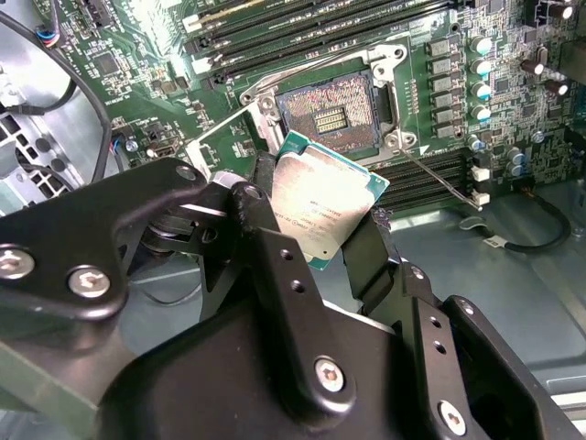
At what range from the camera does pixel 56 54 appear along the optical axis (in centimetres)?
20.9

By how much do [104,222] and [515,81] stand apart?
0.241m

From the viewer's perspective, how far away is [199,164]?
0.643 feet

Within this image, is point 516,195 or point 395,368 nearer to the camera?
point 395,368

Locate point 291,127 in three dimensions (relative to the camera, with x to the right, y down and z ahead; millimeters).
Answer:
(0, -58, 234)

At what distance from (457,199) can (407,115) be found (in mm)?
78

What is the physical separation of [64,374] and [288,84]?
0.646 feet

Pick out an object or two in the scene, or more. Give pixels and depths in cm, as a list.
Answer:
- green motherboard [458,137]: 23.9 cm
- cpu [322,203]: 14.7 cm

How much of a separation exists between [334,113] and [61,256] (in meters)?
0.193

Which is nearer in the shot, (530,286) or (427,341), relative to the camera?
(427,341)

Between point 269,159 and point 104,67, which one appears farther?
point 104,67

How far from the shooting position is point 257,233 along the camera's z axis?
92 mm

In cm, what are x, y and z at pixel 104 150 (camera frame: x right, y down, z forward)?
(-11.4, -4.1, 21.9)

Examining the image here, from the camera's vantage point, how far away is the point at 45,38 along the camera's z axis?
0.192 m

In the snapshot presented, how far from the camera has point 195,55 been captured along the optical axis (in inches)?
8.03

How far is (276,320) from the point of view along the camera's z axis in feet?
0.231

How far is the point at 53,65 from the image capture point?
23.1 centimetres

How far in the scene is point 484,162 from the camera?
23.1 centimetres
